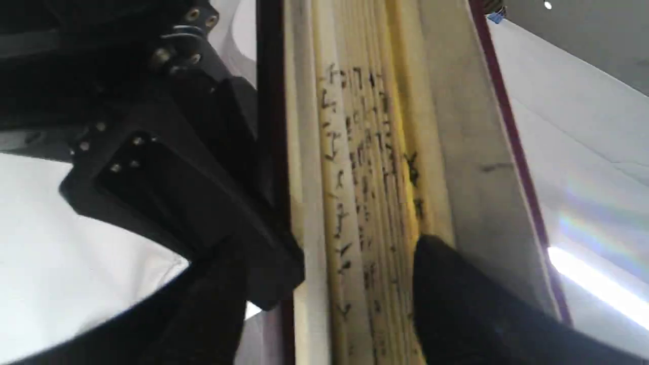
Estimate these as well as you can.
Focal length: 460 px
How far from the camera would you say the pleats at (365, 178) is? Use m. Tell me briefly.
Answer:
The depth is 0.123 m.
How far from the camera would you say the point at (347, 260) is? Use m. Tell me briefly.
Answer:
The depth is 0.118 m.
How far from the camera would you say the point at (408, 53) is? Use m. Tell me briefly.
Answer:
The depth is 0.134 m.
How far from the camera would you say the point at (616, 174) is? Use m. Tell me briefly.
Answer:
The depth is 1.208 m.
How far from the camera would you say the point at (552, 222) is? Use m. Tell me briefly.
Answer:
The depth is 1.202 m.
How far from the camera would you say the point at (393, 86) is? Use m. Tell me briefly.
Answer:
The depth is 0.133 m.
